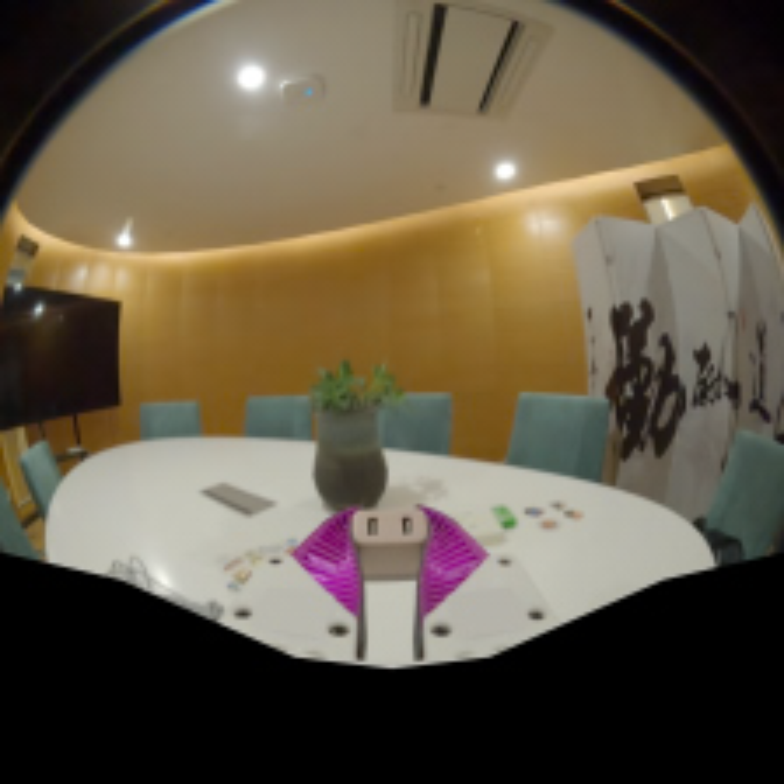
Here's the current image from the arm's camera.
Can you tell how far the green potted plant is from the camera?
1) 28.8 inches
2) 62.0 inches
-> 1)
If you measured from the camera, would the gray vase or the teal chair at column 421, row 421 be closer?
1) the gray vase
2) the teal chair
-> 1)
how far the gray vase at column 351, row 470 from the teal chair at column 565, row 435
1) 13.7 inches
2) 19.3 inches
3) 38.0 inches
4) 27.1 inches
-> 3)
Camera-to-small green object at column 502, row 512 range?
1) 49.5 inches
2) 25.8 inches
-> 2)
